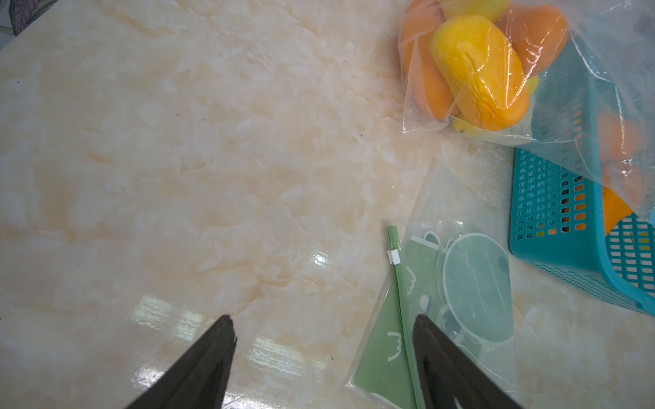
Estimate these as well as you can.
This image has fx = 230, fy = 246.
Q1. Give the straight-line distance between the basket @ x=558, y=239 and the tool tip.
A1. approx 11.9 inches

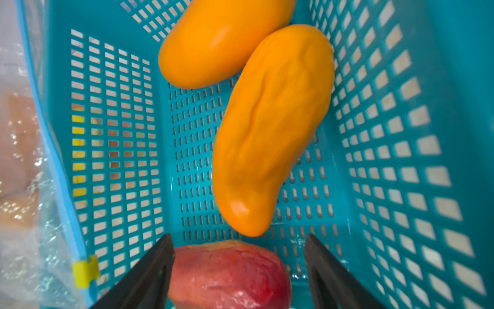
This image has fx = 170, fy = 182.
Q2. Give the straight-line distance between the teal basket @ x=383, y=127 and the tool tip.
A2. approx 4.0 inches

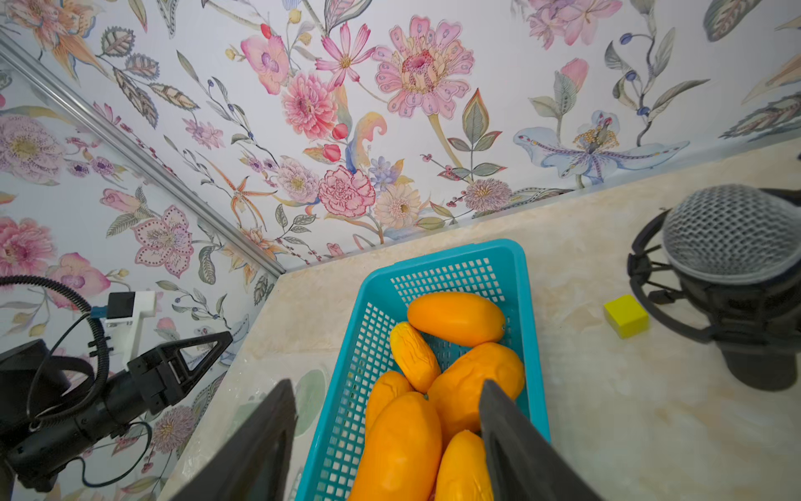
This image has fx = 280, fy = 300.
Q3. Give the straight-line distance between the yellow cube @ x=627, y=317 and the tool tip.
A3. approx 13.4 inches

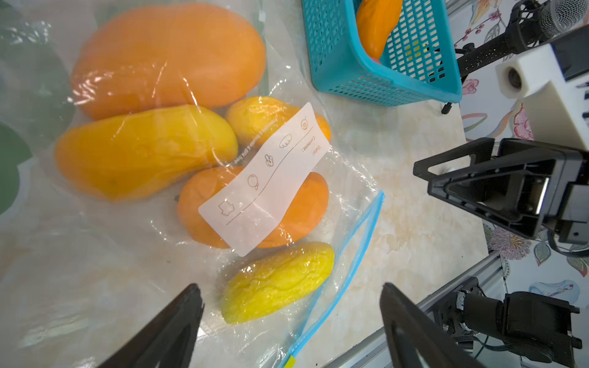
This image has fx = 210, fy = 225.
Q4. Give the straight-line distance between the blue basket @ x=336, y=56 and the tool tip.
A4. approx 9.5 inches

